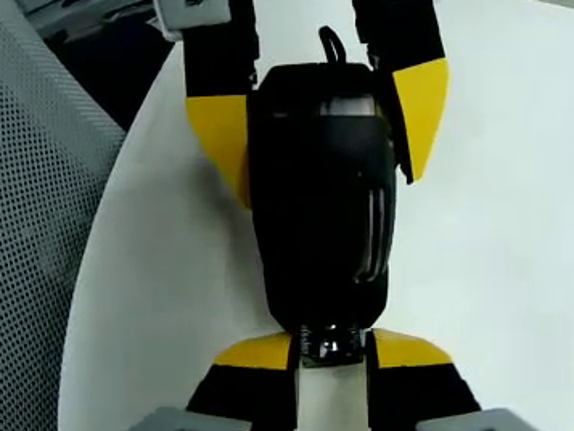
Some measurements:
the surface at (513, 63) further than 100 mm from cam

Yes.

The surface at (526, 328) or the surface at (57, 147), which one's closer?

The surface at (526, 328).

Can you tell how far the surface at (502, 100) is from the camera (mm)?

212 mm.

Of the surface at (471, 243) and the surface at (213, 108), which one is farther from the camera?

The surface at (471, 243).

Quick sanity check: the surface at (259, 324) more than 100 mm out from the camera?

Yes.

